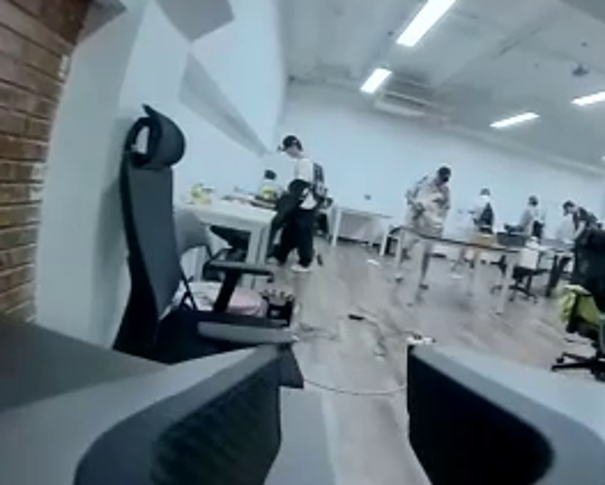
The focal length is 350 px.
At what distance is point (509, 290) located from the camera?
154.65 inches

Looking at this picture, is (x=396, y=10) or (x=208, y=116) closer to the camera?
(x=208, y=116)

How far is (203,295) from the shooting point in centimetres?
157.8

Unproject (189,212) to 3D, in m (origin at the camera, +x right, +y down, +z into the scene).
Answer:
(-0.557, -0.139, 1.694)

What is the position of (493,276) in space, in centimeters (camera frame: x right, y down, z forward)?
(252.1, 52.1, 424.7)

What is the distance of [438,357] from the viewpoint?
0.103 m

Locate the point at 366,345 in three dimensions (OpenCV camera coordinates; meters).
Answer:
(0.436, 0.729, 2.383)

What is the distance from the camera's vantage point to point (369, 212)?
177.86 inches

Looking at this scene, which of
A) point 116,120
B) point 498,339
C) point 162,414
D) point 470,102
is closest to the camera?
point 162,414

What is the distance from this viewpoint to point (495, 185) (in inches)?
157.72

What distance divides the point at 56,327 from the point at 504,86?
4.778 m

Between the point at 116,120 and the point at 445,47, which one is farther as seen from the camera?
the point at 445,47

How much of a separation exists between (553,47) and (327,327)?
3.515m

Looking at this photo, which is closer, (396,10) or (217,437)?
(217,437)

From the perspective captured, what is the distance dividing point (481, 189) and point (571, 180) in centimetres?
131.1

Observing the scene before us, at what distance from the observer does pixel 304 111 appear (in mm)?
4392

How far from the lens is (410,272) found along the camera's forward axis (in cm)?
415.6

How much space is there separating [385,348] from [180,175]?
5.857 ft

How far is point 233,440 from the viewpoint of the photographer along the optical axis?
3.91 inches

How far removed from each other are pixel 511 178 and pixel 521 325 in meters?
1.968

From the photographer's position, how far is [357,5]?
119.62 inches

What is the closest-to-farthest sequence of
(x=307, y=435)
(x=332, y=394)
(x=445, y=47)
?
(x=307, y=435) → (x=332, y=394) → (x=445, y=47)

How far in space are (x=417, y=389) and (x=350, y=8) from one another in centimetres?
393.8
